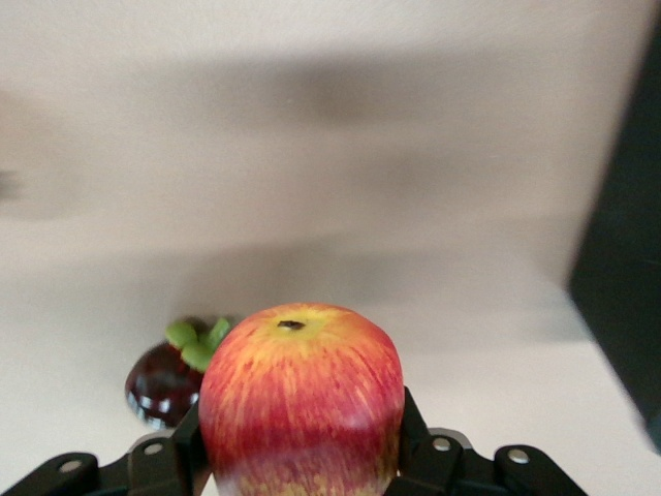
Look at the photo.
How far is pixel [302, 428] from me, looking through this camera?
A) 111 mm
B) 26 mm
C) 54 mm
A) 111 mm
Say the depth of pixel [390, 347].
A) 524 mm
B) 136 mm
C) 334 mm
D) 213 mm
B) 136 mm
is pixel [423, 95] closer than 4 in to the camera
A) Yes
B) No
B) No
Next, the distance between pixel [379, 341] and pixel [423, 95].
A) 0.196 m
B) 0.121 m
B) 0.121 m
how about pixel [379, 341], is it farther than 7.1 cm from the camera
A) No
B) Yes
B) Yes
